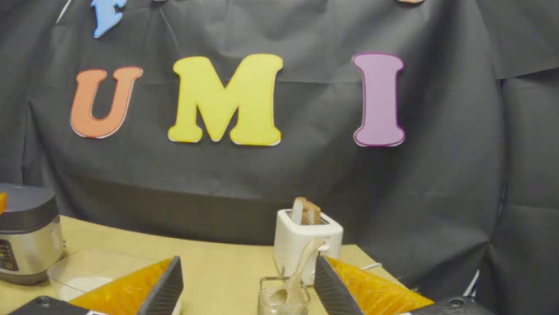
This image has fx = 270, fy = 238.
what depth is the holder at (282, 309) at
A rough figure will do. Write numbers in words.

Thirty-five centimetres.

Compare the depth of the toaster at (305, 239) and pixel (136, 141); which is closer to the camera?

The toaster at (305, 239).

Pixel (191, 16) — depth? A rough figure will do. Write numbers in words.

Eighty-one centimetres.

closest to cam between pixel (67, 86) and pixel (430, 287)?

Pixel (430, 287).

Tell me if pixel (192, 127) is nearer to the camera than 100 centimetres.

Yes.

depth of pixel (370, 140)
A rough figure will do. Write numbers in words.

Seventy-one centimetres.

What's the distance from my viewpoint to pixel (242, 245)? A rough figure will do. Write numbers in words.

Seventy-eight centimetres.

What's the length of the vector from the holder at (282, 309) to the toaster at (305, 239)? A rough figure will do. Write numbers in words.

Nineteen centimetres.

